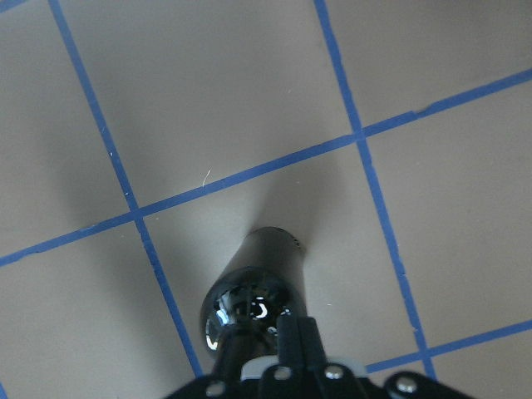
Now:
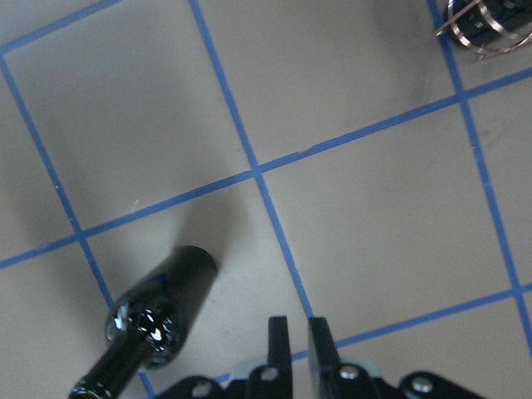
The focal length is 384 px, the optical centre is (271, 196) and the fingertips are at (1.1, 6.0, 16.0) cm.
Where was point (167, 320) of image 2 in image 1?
[284, 310]
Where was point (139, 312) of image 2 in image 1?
[247, 300]
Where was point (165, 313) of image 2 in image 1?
[280, 301]
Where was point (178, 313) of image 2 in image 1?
[296, 300]
